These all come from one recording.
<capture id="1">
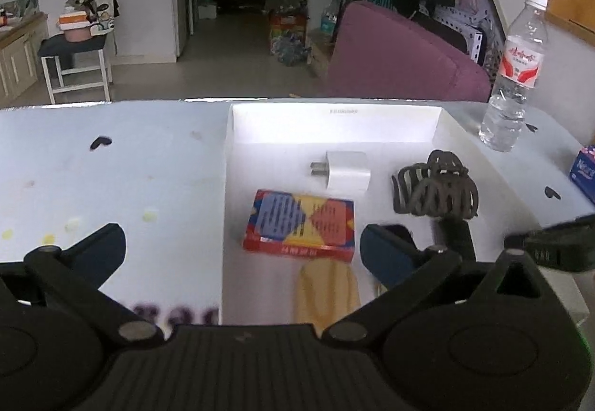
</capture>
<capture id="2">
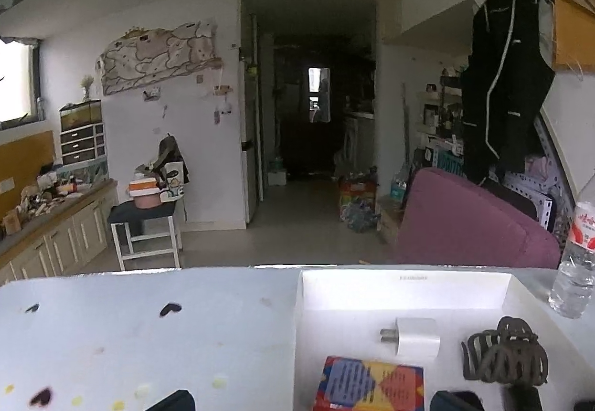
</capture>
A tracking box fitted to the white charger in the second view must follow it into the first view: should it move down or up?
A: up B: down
A
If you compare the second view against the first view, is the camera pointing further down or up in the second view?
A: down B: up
B
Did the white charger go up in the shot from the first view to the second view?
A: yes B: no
B
